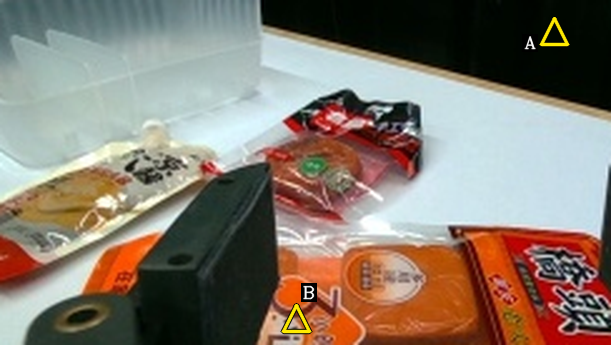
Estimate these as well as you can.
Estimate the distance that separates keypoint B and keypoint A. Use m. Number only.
2.180
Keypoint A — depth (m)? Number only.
2.054
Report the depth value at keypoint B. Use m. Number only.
0.225
